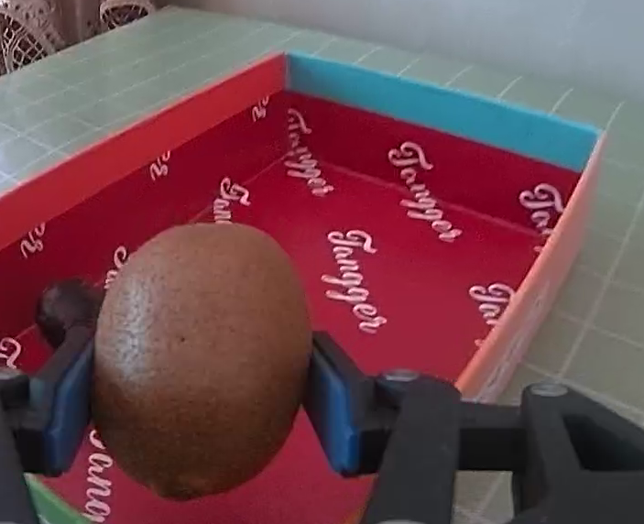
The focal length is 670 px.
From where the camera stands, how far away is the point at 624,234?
0.301 m

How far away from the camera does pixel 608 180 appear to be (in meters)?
0.339

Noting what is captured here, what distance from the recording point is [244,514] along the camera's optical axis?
0.612 ft

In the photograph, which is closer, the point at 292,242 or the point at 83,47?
the point at 292,242

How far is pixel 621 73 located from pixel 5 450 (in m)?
0.478

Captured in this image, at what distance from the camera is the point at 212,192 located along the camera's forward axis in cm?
31.8

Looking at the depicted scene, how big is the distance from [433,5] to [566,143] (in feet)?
0.928

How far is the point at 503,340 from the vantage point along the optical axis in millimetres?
182

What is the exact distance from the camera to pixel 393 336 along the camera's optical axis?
0.250m

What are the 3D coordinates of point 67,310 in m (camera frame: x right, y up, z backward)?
(-0.080, -0.016, -0.206)

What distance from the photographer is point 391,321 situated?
0.257 m

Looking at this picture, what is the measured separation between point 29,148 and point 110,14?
311mm

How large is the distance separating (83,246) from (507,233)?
0.183 metres

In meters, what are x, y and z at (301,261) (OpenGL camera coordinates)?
(-0.008, 0.000, -0.285)

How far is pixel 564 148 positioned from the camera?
271mm

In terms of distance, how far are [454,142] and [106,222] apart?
0.156 metres

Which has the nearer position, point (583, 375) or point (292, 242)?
point (583, 375)

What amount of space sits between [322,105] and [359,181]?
0.138 feet

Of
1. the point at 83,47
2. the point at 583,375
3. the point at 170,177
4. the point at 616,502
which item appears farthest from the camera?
the point at 83,47

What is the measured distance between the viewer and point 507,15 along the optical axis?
0.475m

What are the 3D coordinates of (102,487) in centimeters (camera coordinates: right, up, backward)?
(-6.4, -7.0, -19.1)

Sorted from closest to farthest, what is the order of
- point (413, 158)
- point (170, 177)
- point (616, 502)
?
point (616, 502)
point (170, 177)
point (413, 158)

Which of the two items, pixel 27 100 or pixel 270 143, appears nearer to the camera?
pixel 270 143
